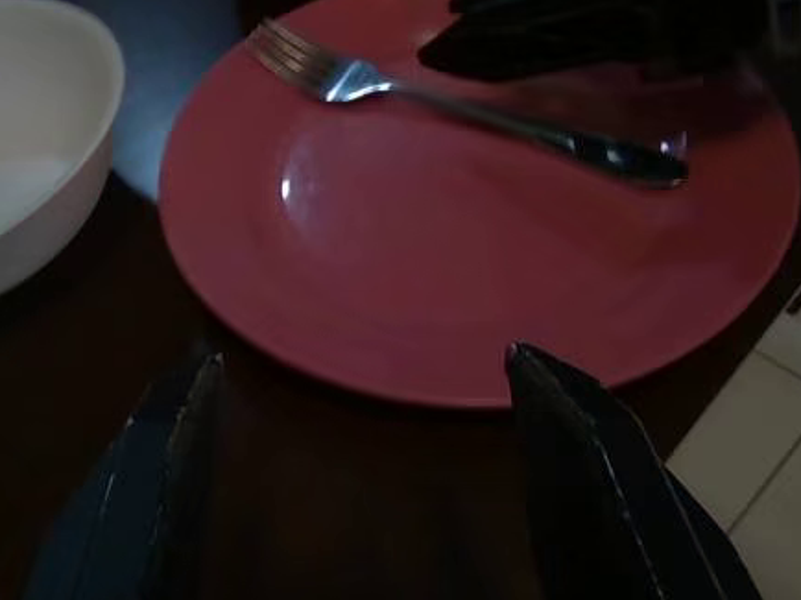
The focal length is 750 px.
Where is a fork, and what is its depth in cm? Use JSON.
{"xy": [333, 76], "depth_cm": 29.5}
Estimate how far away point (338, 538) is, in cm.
19.3
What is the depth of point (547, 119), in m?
0.27
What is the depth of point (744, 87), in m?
0.24
